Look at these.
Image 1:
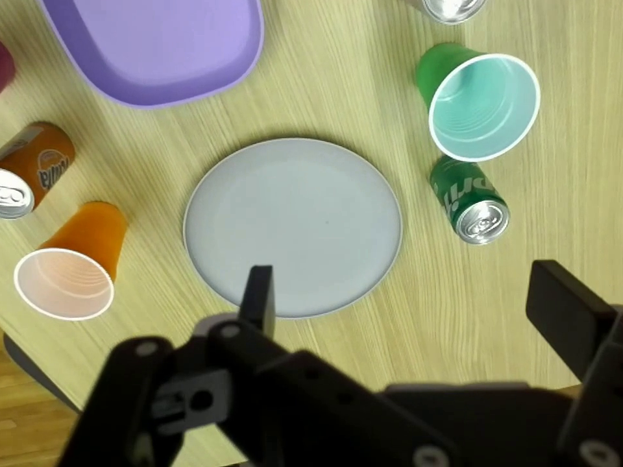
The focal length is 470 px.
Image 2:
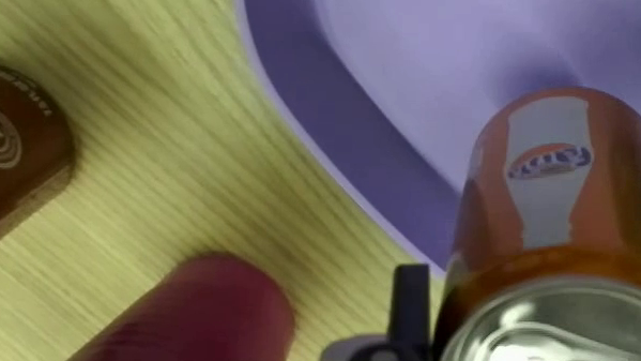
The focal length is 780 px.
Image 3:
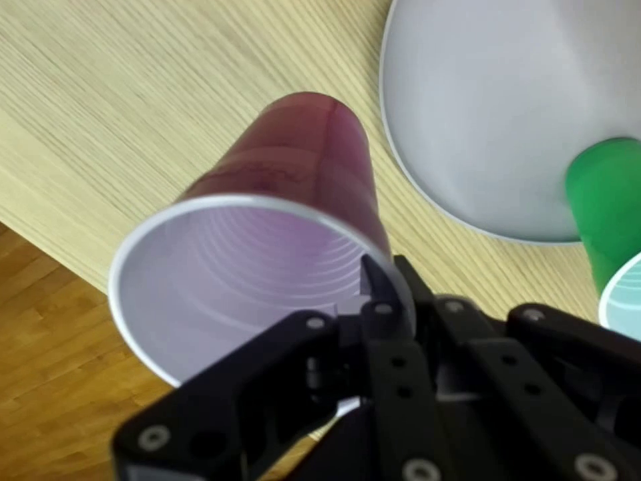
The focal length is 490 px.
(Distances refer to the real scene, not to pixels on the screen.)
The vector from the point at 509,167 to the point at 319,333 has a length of 27.2 centimeters.
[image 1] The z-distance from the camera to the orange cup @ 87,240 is 47.3 centimeters.
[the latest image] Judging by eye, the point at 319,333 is 11.6 centimeters from the camera.
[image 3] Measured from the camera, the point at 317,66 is 31.1 centimeters away.
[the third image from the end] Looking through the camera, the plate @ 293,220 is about 57.7 centimeters away.
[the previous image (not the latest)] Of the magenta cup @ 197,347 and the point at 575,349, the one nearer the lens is the point at 575,349.
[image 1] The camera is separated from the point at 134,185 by 54.3 centimeters.
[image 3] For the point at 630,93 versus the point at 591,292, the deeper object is the point at 591,292.
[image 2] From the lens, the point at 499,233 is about 15.1 centimeters away.
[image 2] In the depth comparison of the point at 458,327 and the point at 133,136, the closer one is the point at 458,327.
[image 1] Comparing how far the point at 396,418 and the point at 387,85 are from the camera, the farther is the point at 387,85.
